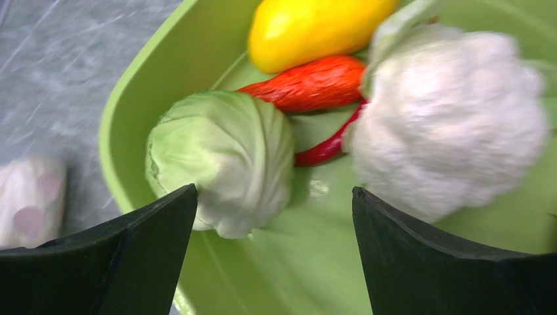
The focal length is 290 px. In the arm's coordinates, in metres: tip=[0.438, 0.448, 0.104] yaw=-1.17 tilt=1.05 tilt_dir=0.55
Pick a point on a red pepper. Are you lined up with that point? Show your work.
Red pepper: pixel (326, 151)
Going straight down, the gripper lands at: (291, 193)
Offset right in the picture ≈ 0.020 m
Offset up in the picture ≈ 0.033 m
Picture right, in the arm's axes = (cos(yaw), sin(yaw)) = (cos(-1.17), sin(-1.17)) = (0.390, -0.921)
Picture up, in the arm's axes = (-sin(yaw), cos(yaw)) = (0.921, 0.390)
Move = offset right × picture right + offset up × picture up = 0.020 × (0.390, -0.921) + 0.033 × (0.921, 0.390) = (0.038, -0.006) m
Target = tip + move = (0.438, 0.448) + (0.038, -0.006) = (0.476, 0.442) m
Distance to move = √(0.038² + (-0.006)²) = 0.038 m
Lined up (within 0.02 m)? 0.038 ≥ 0.02, so no
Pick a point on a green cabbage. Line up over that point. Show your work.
Green cabbage: pixel (221, 140)
Going straight down, the gripper lands at: (291, 193)
Offset right in the picture ≈ -0.031 m
Offset up in the picture ≈ 0.029 m
Picture right, in the arm's axes = (cos(yaw), sin(yaw)) = (cos(-1.17), sin(-1.17)) = (0.390, -0.921)
Picture up, in the arm's axes = (-sin(yaw), cos(yaw)) = (0.921, 0.390)
Move = offset right × picture right + offset up × picture up = -0.031 × (0.390, -0.921) + 0.029 × (0.921, 0.390) = (0.015, 0.040) m
Target = tip + move = (0.438, 0.448) + (0.015, 0.040) = (0.453, 0.488) m
Distance to move = √(0.015² + 0.040²) = 0.043 m
Already lined up (within 0.02 m)? 0.043 ≥ 0.02, so no
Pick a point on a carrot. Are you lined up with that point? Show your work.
Carrot: pixel (316, 85)
Going straight down, the gripper lands at: (291, 193)
Offset right in the picture ≈ 0.017 m
Offset up in the picture ≈ 0.076 m
Picture right, in the arm's axes = (cos(yaw), sin(yaw)) = (cos(-1.17), sin(-1.17)) = (0.390, -0.921)
Picture up, in the arm's axes = (-sin(yaw), cos(yaw)) = (0.921, 0.390)
Move = offset right × picture right + offset up × picture up = 0.017 × (0.390, -0.921) + 0.076 × (0.921, 0.390) = (0.077, 0.014) m
Target = tip + move = (0.438, 0.448) + (0.077, 0.014) = (0.515, 0.462) m
Distance to move = √(0.077² + 0.014²) = 0.078 m
Lined up (within 0.02 m)? 0.078 ≥ 0.02, so no
